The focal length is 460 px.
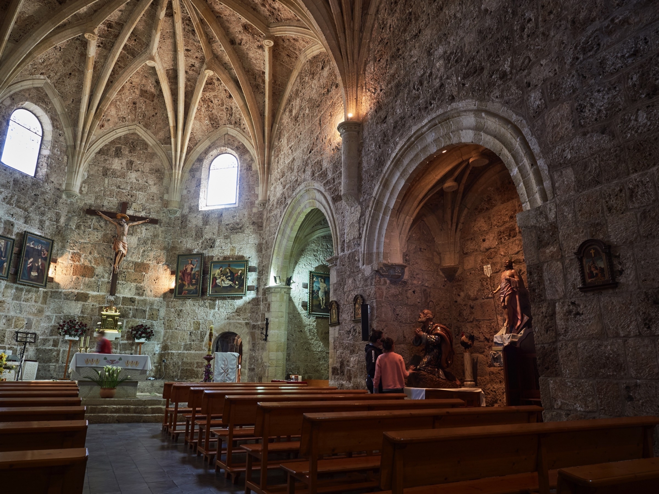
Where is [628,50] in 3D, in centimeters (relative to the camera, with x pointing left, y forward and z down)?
(-280, 432, -184)

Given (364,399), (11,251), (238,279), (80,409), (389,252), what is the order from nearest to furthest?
(80,409) → (364,399) → (389,252) → (11,251) → (238,279)

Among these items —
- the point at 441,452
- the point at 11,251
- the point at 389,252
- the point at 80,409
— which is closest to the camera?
the point at 441,452

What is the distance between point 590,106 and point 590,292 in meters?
1.87

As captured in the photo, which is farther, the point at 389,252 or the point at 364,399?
the point at 389,252

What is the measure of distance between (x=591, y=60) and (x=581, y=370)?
3.09 meters

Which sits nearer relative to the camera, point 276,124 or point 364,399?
point 364,399

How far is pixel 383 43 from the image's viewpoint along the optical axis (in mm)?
8812

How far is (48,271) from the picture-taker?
42.7ft

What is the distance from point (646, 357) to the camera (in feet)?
12.8

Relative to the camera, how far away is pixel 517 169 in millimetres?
5453

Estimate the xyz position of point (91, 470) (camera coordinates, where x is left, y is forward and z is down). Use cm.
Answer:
(242, 470, 228)

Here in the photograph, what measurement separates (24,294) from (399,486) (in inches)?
518

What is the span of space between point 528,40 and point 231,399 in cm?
524

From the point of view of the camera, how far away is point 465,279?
945 cm

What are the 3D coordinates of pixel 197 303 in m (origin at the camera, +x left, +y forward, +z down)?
(4.10, 14.39, 1.75)

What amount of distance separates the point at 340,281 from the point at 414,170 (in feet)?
9.35

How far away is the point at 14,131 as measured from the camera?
12805mm

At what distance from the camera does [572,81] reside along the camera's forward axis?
191 inches

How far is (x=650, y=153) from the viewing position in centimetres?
407

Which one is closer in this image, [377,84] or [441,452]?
[441,452]

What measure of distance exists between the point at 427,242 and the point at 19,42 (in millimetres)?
11676

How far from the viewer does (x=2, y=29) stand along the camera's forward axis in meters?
11.5
